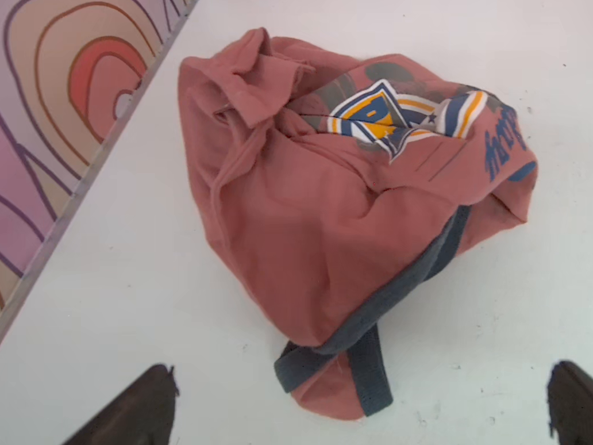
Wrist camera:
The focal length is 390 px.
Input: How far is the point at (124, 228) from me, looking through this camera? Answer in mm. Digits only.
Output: 312
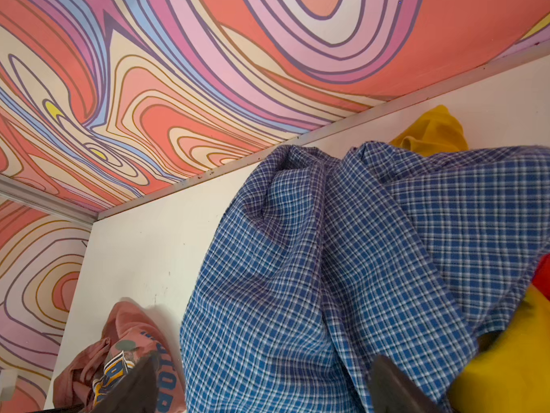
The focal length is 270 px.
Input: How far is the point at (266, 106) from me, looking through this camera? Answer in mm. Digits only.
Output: 433
